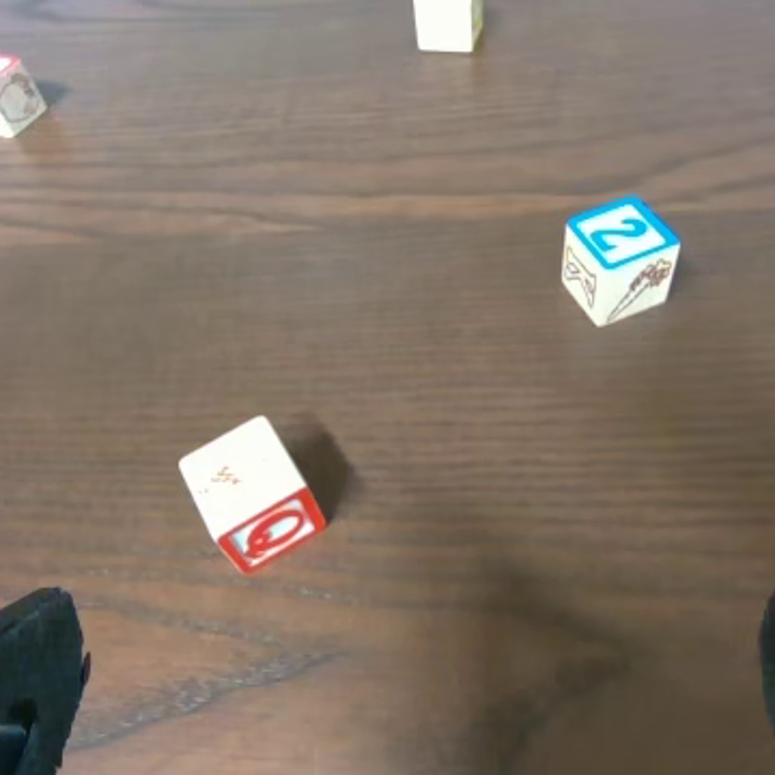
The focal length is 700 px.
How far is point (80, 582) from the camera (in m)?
0.223
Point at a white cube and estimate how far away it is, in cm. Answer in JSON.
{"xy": [621, 250], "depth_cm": 23.8}
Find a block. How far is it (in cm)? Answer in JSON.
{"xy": [252, 496], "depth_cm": 20.4}
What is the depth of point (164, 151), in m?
0.356
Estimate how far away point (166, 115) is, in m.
0.376
